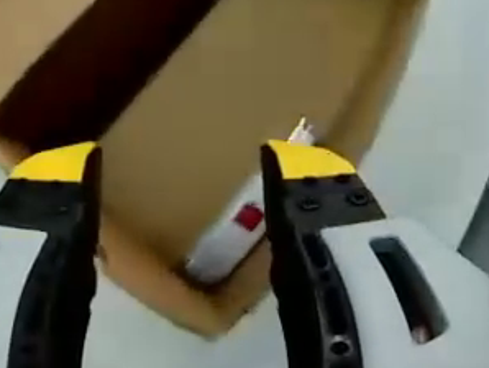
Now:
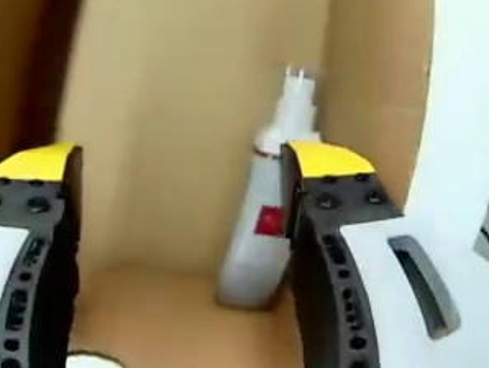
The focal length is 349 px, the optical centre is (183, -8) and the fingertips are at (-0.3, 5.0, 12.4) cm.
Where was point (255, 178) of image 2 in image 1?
[249, 184]
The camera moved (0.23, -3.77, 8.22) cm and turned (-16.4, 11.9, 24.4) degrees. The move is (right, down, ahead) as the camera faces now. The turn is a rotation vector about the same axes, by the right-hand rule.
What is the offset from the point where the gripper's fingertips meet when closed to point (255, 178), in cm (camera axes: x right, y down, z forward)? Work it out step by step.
In image 1: (249, 184)
Lens distortion: significant, but it mostly cancels in the depth
Corrected for the turn = (249, 184) rotated by (16.4, -11.9, -24.4) degrees = (219, 44)
Disparity in y = 44 − 178 = -134 px
Pixels from centre = 44 − (-8) = 52 px
Depth = (focal length × move down − pixels from centre × move ahead) ÷ disparity = (349 × (-3.77) − 52 × 8.22) ÷ (-134) = (-1315.73 − 427.44) ÷ (-134) = -1743.17 ÷ (-134) = 13.0 cm
Right of the camera ≈ 3.0 cm
Down from the camera ≈ 7.8 cm
From the fingertips = (right, down, depth) − fingertips = (3.0, 7.8, 13.0) − (-0.3, 5.0, 12.4) = (3.3, 2.8, 0.6) cm
Between the fingers? no
